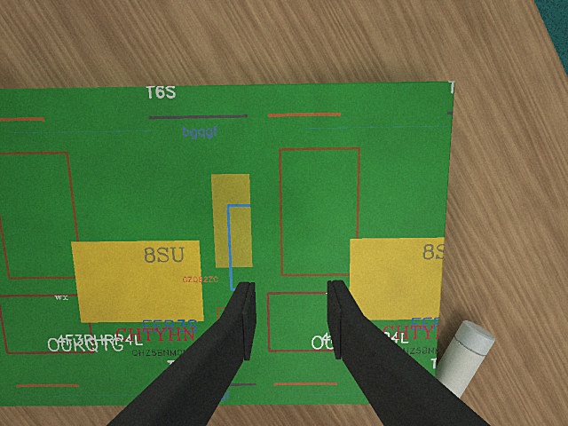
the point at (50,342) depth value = 19 cm
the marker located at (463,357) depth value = 20 cm
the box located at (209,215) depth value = 18 cm
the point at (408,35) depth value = 19 cm
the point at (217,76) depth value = 19 cm
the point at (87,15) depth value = 19 cm
